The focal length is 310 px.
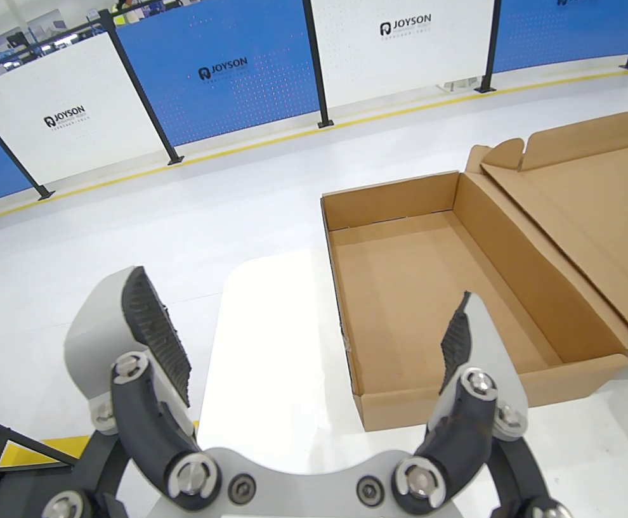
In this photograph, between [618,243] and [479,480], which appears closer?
[479,480]

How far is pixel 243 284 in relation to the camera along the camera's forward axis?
1.437 ft

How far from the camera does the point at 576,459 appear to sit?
8.98 inches

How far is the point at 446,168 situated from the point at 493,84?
1455mm

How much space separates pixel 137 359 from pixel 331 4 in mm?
2770

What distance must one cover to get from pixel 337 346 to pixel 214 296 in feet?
3.899

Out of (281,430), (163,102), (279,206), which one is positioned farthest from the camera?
(163,102)

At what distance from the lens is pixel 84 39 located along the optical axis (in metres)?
2.088

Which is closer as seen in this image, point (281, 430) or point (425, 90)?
point (281, 430)

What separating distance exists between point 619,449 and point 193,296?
1480 millimetres

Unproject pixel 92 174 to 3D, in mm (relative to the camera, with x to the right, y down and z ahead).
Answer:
(-2053, -795, 2703)

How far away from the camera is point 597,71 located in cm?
253.6

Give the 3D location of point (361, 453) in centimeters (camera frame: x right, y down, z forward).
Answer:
(4.3, 17.3, 25.9)

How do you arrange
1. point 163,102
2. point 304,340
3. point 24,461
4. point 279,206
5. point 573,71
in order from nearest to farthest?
1. point 304,340
2. point 24,461
3. point 279,206
4. point 163,102
5. point 573,71

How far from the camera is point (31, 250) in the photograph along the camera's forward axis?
2069 millimetres

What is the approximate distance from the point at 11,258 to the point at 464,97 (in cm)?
372.2

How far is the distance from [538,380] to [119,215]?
8.307ft

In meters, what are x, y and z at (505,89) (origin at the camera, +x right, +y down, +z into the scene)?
(1.579, -1.399, 2.534)

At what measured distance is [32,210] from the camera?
2556 millimetres

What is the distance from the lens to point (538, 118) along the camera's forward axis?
6.823 ft

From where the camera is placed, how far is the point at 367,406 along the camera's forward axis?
234 millimetres

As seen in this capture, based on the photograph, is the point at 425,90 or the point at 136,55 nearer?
the point at 136,55

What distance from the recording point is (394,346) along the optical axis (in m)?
0.331
